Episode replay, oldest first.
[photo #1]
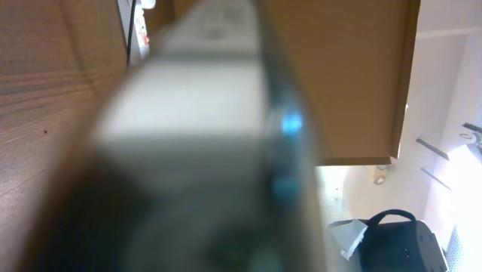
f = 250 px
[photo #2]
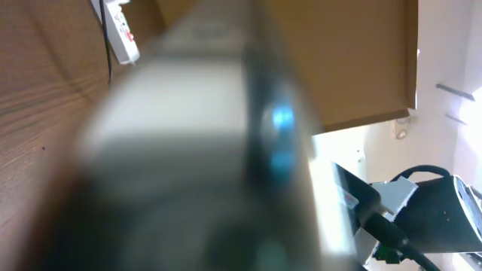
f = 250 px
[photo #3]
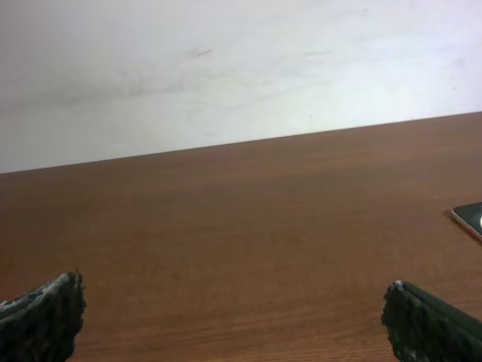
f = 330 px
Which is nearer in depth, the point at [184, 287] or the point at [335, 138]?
The point at [184, 287].

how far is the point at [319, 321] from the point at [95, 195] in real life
15.6 in.

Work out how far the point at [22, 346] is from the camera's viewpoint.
2.8 in.

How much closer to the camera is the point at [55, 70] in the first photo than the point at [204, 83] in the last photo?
10.7 in.

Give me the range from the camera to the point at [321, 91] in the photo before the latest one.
35.2 in.

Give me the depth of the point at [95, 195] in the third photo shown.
20.3 in.

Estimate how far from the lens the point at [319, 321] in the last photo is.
10.8 in.

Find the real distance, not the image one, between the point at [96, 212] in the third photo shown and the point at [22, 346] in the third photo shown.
17.0 in.

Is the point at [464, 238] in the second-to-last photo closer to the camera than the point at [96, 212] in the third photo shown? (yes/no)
Yes.

